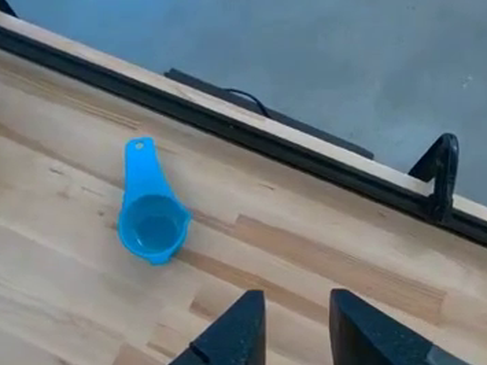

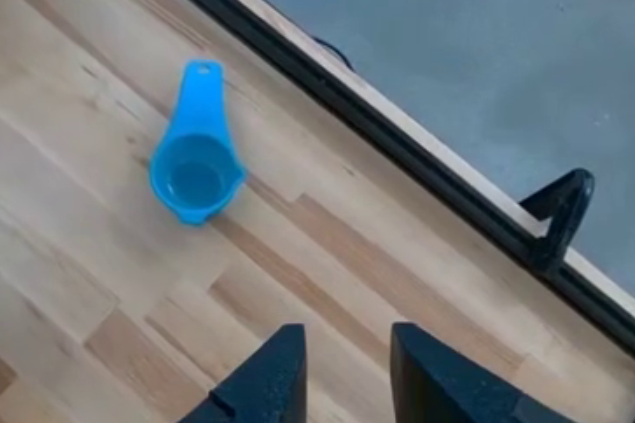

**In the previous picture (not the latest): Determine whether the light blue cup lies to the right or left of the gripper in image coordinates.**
left

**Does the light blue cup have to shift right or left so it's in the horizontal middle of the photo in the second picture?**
right

